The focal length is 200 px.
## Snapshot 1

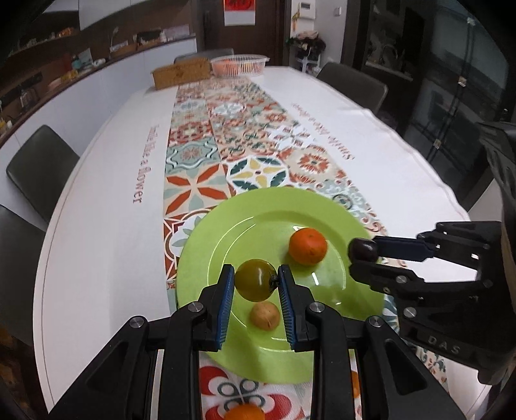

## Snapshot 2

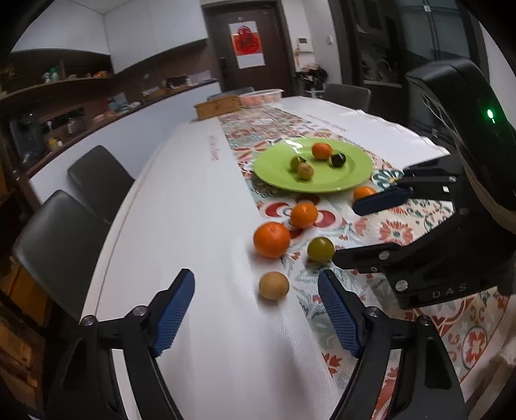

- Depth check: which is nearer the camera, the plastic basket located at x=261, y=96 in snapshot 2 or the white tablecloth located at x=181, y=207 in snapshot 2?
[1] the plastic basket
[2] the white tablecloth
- [2] the white tablecloth
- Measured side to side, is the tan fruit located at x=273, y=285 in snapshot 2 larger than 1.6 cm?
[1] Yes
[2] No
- [1] Yes
